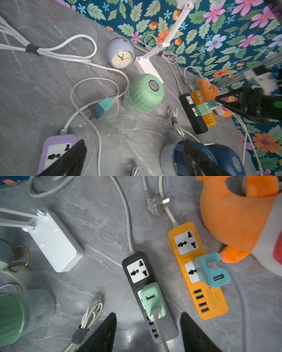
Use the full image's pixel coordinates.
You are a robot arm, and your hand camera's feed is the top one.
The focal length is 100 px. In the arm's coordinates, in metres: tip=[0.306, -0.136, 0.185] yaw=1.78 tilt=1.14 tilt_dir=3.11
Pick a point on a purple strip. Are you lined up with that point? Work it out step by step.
Purple strip: at (58, 146)
Spot straight below the gripper: (100, 154)
Error right in the image ≈ -0.080 m
Error up in the image ≈ 0.008 m
Image right, in the arm's axes = (cos(yaw), sin(yaw)) = (cos(1.78), sin(1.78)) = (-0.208, 0.978)
Image up, in the arm's axes = (-sin(yaw), cos(yaw)) = (-0.978, -0.208)
Move = error right * image right + error up * image up = -0.080 * (-0.208, 0.978) + 0.008 * (-0.978, -0.208) = (0.009, -0.080) m
Goal = tip + move = (0.306, -0.136) + (0.009, -0.080) = (0.315, -0.216) m
Length of the move = sqrt(0.009^2 + (-0.080)^2) = 0.081 m
Lined up (within 0.02 m)? 0.081 >= 0.02, so no
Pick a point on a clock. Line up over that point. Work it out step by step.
Clock: at (121, 53)
Spot straight below the gripper: (100, 154)
Error right in the image ≈ -0.005 m, after correcting for the viewing angle (in raw pixels, the point is right of the landing spot)
Error up in the image ≈ 0.235 m
Image right, in the arm's axes = (cos(yaw), sin(yaw)) = (cos(1.78), sin(1.78)) = (-0.208, 0.978)
Image up, in the arm's axes = (-sin(yaw), cos(yaw)) = (-0.978, -0.208)
Move = error right * image right + error up * image up = -0.005 * (-0.208, 0.978) + 0.235 * (-0.978, -0.208) = (-0.229, -0.054) m
Goal = tip + move = (0.306, -0.136) + (-0.229, -0.054) = (0.077, -0.190) m
Length of the move = sqrt((-0.229)^2 + (-0.054)^2) = 0.235 m
Lined up before the move (within 0.02 m)? 0.235 >= 0.02, so no
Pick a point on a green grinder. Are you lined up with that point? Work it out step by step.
Green grinder: at (145, 92)
Spot straight below the gripper: (100, 154)
Error right in the image ≈ 0.058 m
Error up in the image ≈ 0.108 m
Image right, in the arm's axes = (cos(yaw), sin(yaw)) = (cos(1.78), sin(1.78)) = (-0.208, 0.978)
Image up, in the arm's axes = (-sin(yaw), cos(yaw)) = (-0.978, -0.208)
Move = error right * image right + error up * image up = 0.058 * (-0.208, 0.978) + 0.108 * (-0.978, -0.208) = (-0.118, 0.034) m
Goal = tip + move = (0.306, -0.136) + (-0.118, 0.034) = (0.188, -0.102) m
Length of the move = sqrt((-0.118)^2 + 0.034^2) = 0.123 m
Lined up (within 0.02 m)? 0.123 >= 0.02, so no
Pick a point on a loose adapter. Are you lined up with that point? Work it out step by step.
Loose adapter: at (103, 107)
Spot straight below the gripper: (100, 154)
Error right in the image ≈ -0.020 m, after correcting for the viewing angle (in raw pixels, the point is right of the landing spot)
Error up in the image ≈ 0.086 m
Image right, in the arm's axes = (cos(yaw), sin(yaw)) = (cos(1.78), sin(1.78)) = (-0.208, 0.978)
Image up, in the arm's axes = (-sin(yaw), cos(yaw)) = (-0.978, -0.208)
Move = error right * image right + error up * image up = -0.020 * (-0.208, 0.978) + 0.086 * (-0.978, -0.208) = (-0.080, -0.037) m
Goal = tip + move = (0.306, -0.136) + (-0.080, -0.037) = (0.226, -0.173) m
Length of the move = sqrt((-0.080)^2 + (-0.037)^2) = 0.088 m
Lined up (within 0.02 m)? 0.088 >= 0.02, so no
